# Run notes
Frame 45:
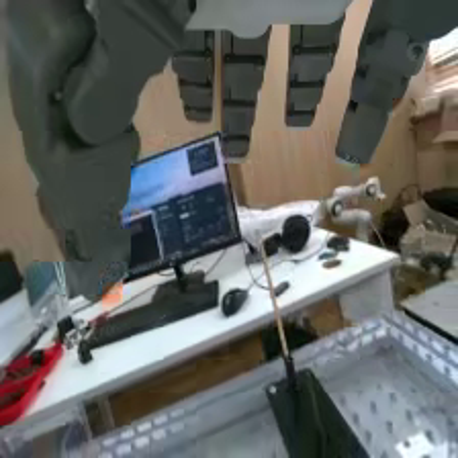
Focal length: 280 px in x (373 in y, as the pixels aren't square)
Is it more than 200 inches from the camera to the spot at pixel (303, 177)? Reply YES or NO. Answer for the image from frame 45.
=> NO
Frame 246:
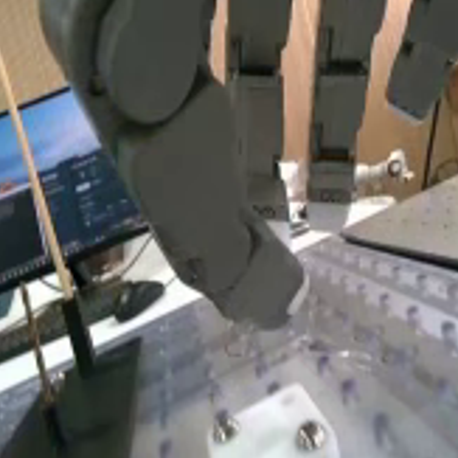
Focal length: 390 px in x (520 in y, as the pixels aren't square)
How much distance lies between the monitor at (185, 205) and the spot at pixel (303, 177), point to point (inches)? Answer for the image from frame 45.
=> As the crow flies, the monitor at (185, 205) to the spot at pixel (303, 177) is 74.4 inches.
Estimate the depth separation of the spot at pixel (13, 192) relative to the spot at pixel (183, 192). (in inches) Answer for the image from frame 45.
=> The distance from the camera to the spot at pixel (13, 192) exceeds that to the spot at pixel (183, 192) by 58.0 inches.
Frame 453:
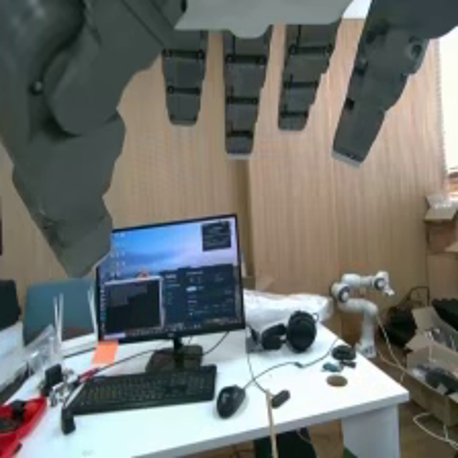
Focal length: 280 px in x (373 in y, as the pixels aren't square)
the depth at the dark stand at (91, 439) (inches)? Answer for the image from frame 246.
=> The camera sees the dark stand at (91, 439) at a depth of 7.2 inches.
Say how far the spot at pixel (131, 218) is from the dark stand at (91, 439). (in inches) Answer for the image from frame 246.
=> The Euclidean distance from the spot at pixel (131, 218) to the dark stand at (91, 439) measures 31.3 inches.
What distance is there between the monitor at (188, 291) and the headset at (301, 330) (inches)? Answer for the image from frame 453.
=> In the real scene, the monitor at (188, 291) and the headset at (301, 330) are separated by 16.6 inches, point to point.
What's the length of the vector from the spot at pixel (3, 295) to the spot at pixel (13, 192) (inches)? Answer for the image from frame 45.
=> From the spot at pixel (3, 295) to the spot at pixel (13, 192) it is 72.6 inches.
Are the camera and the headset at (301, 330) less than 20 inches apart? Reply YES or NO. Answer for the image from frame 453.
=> NO
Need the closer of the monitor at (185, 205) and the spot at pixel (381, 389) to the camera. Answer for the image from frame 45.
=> For the monitor at (185, 205) versus the spot at pixel (381, 389), closer to the camera is the spot at pixel (381, 389).
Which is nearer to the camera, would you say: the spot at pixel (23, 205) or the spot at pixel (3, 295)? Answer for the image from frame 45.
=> Comparing how far the spot at pixel (23, 205) and the spot at pixel (3, 295) are from the camera, the nearer is the spot at pixel (3, 295).
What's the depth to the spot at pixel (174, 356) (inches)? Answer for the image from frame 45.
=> The spot at pixel (174, 356) sits 27.2 inches from the camera.
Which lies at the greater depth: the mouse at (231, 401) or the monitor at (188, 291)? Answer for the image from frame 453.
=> Seen from the camera, of the mouse at (231, 401) and the monitor at (188, 291) the further one is the monitor.
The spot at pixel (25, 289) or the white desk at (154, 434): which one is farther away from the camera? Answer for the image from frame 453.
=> Looking at the spot at pixel (25, 289) and the white desk at (154, 434), the one further back is the spot at pixel (25, 289).
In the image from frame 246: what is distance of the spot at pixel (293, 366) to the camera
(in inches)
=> The image puts the spot at pixel (293, 366) at a depth of 7.2 inches.
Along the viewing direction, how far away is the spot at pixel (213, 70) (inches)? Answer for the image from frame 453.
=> The camera sees the spot at pixel (213, 70) at a depth of 112.0 inches.
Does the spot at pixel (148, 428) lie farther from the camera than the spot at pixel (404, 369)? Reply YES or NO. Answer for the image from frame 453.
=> NO
